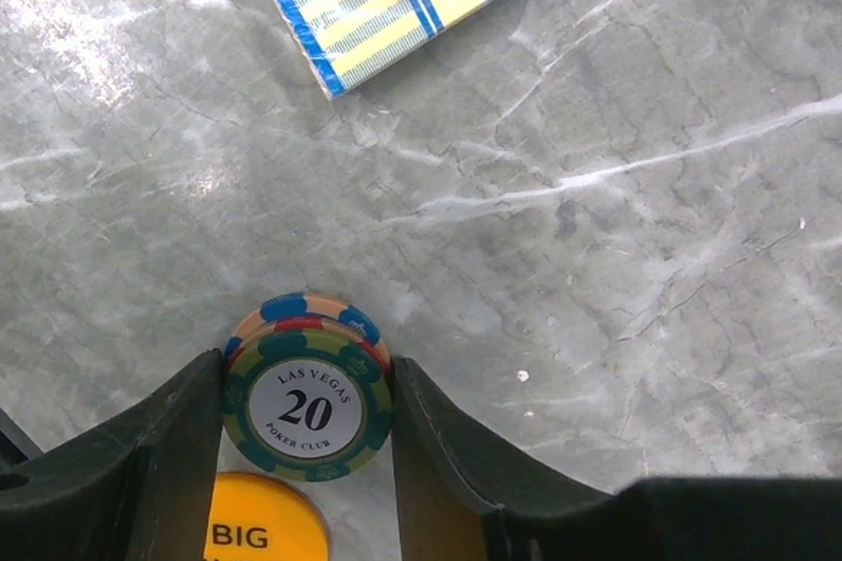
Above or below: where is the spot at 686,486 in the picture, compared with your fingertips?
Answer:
The spot at 686,486 appears below the fingertips in the picture.
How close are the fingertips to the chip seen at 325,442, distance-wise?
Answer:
Around 6 centimeters to the chip seen at 325,442.
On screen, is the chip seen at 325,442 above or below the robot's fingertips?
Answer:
In the photo, the chip seen at 325,442 is below the robot's fingertips.
